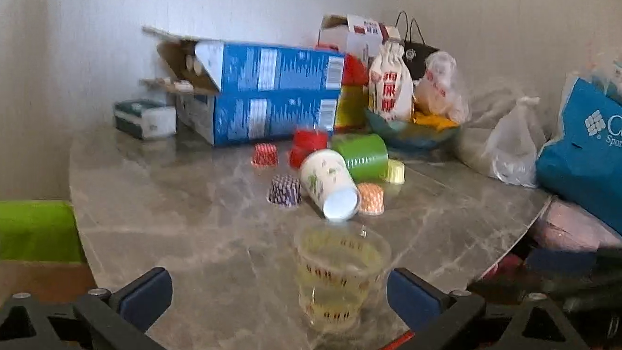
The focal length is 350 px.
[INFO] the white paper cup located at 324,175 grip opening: 5.9 centimetres
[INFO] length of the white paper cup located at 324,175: 10.1 centimetres
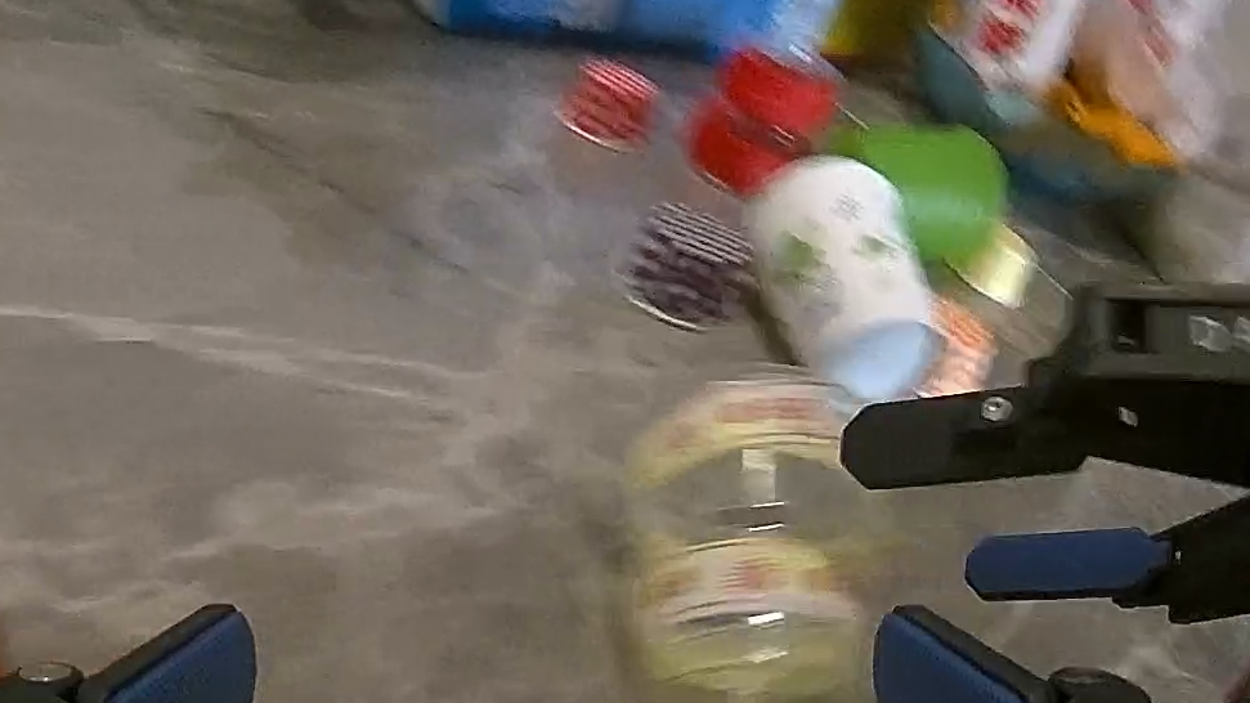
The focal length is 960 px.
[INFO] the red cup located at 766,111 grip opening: 5.6 centimetres
